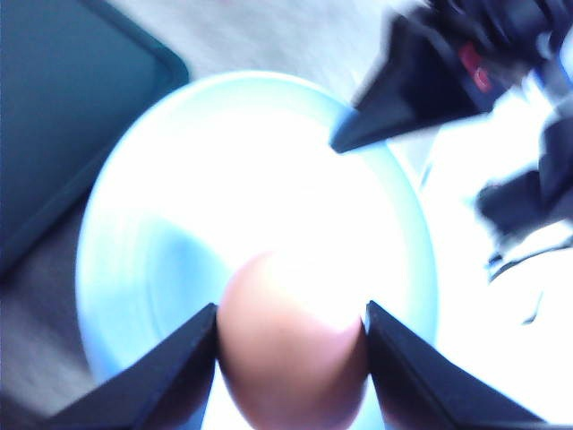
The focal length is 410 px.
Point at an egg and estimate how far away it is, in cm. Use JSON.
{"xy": [293, 357], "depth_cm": 9.9}
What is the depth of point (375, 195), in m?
0.259
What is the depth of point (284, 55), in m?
0.379
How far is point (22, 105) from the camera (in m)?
0.265
